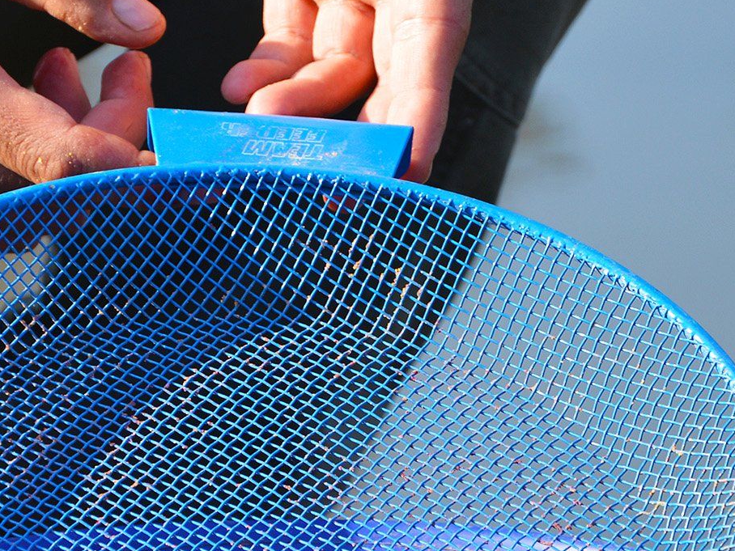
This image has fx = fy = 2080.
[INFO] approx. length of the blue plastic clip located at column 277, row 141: 0.085 metres
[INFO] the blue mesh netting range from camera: 0.719 metres
